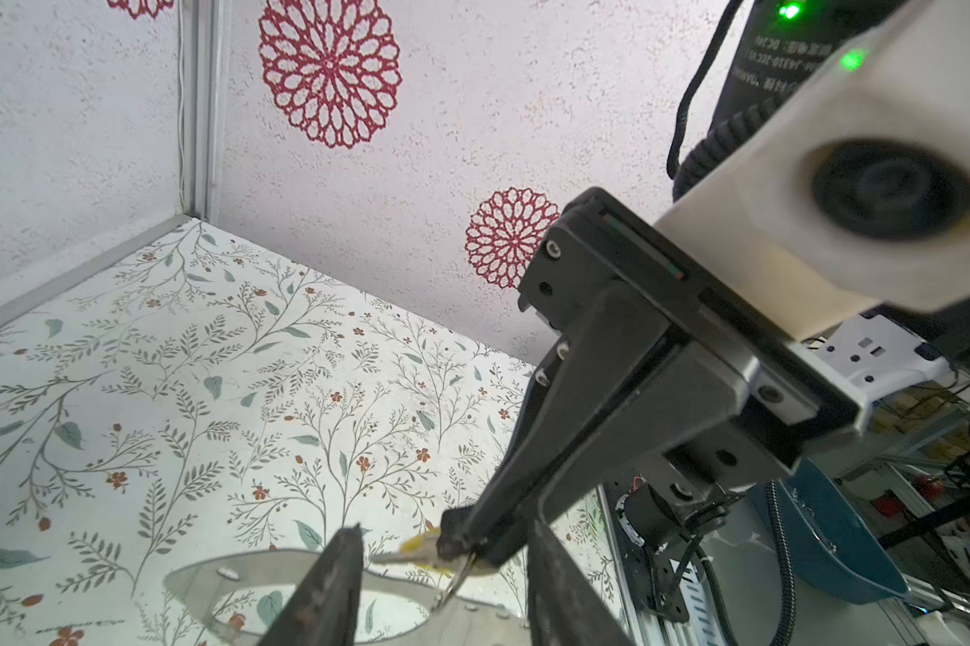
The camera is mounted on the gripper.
**Question:** I need to point straight at the green light @ [851, 61]. How much left/right, how much up/down? Reply in plain English.
**Answer:** In the wrist camera view, aligning the jaws with the green light @ [851, 61] takes a move of 5.7cm right and 9.5cm up.

